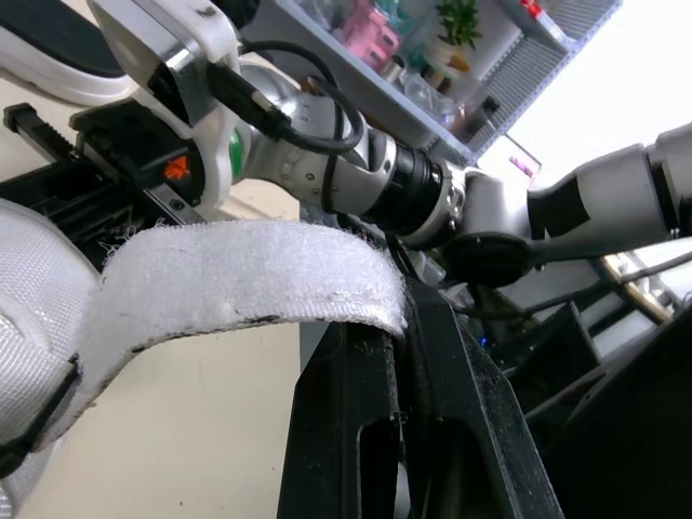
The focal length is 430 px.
distance camera the surface at (90, 237)
167 millimeters

Is it the surface at (30, 17) or the surface at (103, 368) that's closer to the camera?
the surface at (103, 368)

Camera distance of the surface at (158, 117)?
181 millimeters

Is it the surface at (62, 427) or the surface at (676, 173) that's closer to the camera?
the surface at (62, 427)

Can you measure the surface at (388, 164) to the surface at (158, 117)?
133 millimeters

For this image, determine the depth of the surface at (388, 164).
261 millimeters

